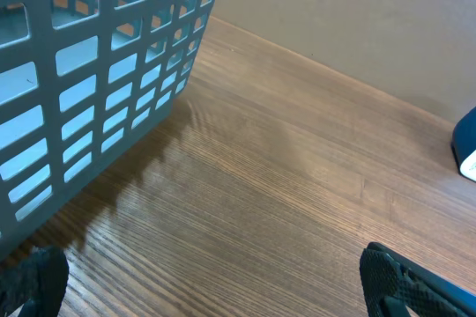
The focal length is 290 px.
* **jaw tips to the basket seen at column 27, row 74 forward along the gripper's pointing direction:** 24.3 cm
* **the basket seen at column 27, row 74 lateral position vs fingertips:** Left by 20.3 cm
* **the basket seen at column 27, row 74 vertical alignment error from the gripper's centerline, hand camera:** Up by 2.0 cm
